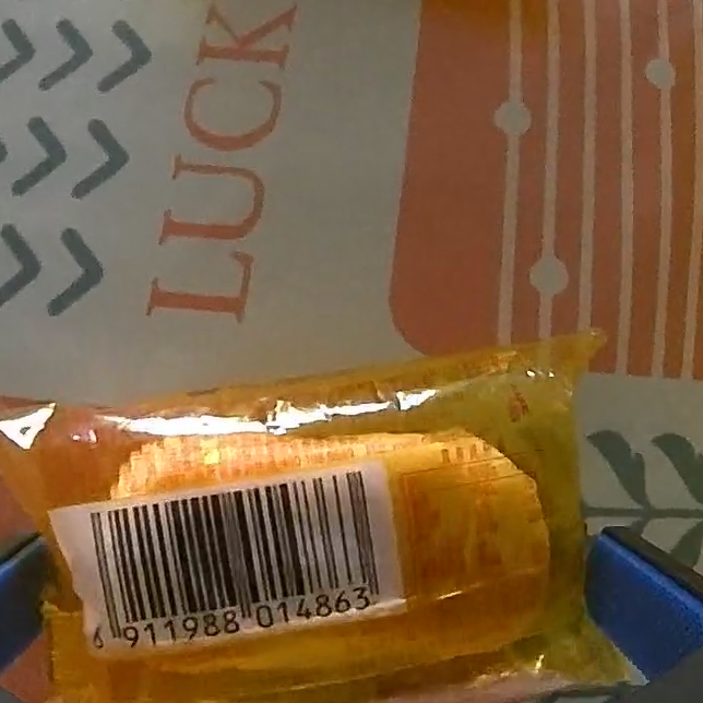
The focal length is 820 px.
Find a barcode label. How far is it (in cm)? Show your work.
Pixel: (282, 551)
Edges: (75, 584), (393, 534)
Apparent size = sqrt((393 - 75)^2 + (584 - 534)^2) = 322 px
Actual size ≈ 5.0 cm
Distance = focal length * actual size / apparent size = 820 * 5.0 / 322 = 12.7 cm
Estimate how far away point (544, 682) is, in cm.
12.9
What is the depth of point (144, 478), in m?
0.122
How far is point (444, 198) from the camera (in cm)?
17.1
